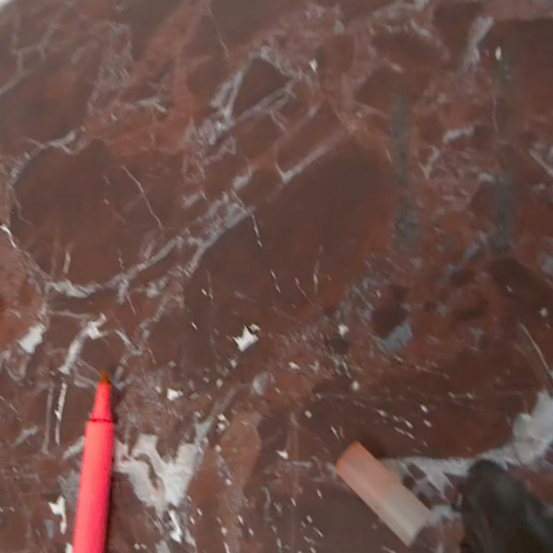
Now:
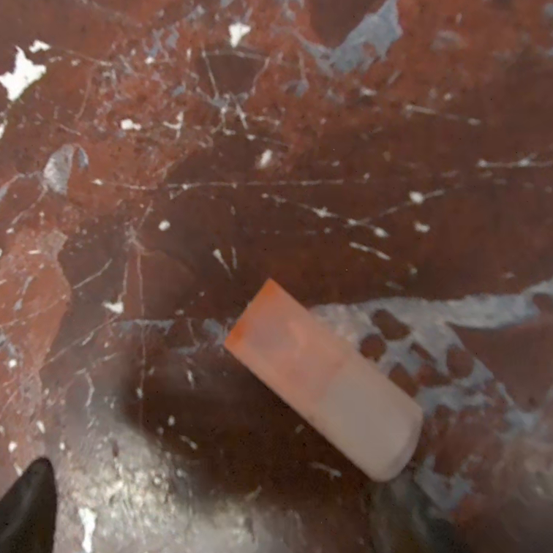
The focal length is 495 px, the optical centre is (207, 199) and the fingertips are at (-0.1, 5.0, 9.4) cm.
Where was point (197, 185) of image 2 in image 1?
[324, 395]
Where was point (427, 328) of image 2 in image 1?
[434, 474]
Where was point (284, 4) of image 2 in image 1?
[362, 319]
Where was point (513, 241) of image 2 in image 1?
[469, 432]
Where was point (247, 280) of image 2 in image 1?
[347, 444]
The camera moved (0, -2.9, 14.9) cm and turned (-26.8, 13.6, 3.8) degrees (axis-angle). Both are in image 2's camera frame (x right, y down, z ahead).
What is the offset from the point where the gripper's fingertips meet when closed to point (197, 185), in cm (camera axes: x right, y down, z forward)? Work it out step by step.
Same point in image 1: (324, 395)
Lens distortion: small, but non-square pixels can throw off triangulation
Depth ~ 10.5 cm
Right of the camera = (x - centre x) * depth / focal length = (197 - 207) * 10.5 / 495 = -0.2 cm
Down from the camera = (y - centre y) * depth / focal length = (185 - 199) * 10.5 / 495 = -0.3 cm
From the fingertips = (right, down, depth) - fingertips = (-0.2, -0.3, 10.5) - (-0.1, 5.0, 9.4) = (-0.1, -5.3, 1.1) cm
Between the fingers? no
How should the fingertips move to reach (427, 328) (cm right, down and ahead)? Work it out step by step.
Same point in image 1: (434, 474)
Lens distortion: small
Without the rotation = (434, 474) rotated by (26.8, -13.6, -3.8) degrees = (292, 200)
Disparity in x = 292 - 427 = -135 px
Pixels from centre = 292 - 207 = 85 px
Depth = (focal length * move right - pixels from centre * move ahead) / disparity = (495 * 0 - 85 * 14.9) / (-135) = (0 - 1266.5) / (-135) = -1266.5 / (-135) = 9.4 cm
Right of the camera ~ 4.2 cm
Down from the camera ~ 2.3 cm
From the fingertips = (right, down, depth) - fingertips = (4.2, 2.3, 9.4) - (-0.1, 5.0, 9.4) = (4.3, -2.7, 0.0) cm
Between the fingers? no
